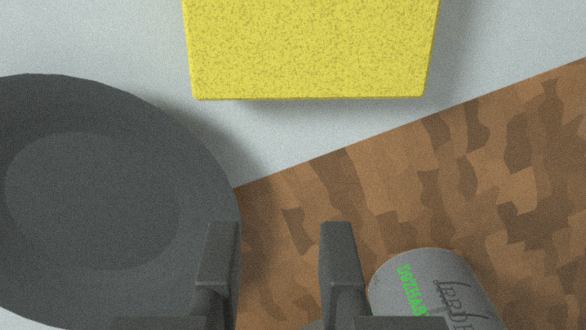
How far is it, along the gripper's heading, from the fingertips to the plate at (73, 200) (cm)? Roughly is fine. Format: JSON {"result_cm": 13}
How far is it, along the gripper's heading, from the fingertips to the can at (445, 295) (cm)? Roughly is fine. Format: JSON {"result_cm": 9}
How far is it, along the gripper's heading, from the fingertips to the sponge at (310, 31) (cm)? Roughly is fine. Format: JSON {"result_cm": 10}
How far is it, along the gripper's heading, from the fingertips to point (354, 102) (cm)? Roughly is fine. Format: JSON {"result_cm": 13}
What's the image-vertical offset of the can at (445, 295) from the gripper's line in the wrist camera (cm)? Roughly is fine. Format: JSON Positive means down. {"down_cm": 11}
